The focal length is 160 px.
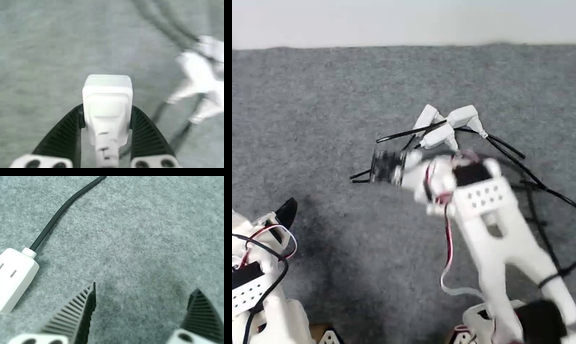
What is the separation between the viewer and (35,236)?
163mm

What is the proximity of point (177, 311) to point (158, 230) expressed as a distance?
0.300ft

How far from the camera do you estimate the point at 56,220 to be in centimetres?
16.9

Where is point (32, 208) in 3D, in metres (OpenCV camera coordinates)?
(-0.086, -0.056, 0.172)

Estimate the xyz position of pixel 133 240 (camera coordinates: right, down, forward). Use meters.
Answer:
(0.025, -0.022, 0.177)

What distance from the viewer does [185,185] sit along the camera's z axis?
21.6cm

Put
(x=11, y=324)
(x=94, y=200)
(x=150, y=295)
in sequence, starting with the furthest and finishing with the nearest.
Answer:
(x=94, y=200) > (x=150, y=295) > (x=11, y=324)

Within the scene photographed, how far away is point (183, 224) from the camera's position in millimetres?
194

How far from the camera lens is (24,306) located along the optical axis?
14.0 cm

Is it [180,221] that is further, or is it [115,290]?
[180,221]

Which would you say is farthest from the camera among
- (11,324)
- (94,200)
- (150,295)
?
(94,200)

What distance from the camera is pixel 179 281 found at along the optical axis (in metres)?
0.17

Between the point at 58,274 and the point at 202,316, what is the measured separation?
0.12 meters

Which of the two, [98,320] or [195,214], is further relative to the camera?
[195,214]

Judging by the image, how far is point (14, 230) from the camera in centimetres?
16.2

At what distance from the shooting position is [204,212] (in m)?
0.21

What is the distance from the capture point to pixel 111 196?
19.3cm

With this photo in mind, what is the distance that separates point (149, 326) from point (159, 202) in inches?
5.75

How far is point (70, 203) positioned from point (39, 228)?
4.5 centimetres

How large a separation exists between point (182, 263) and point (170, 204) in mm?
79

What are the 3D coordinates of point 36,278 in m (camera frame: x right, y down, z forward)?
(-0.071, 0.017, 0.150)

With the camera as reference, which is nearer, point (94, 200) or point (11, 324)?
point (11, 324)

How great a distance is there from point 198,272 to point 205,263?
0.02 m
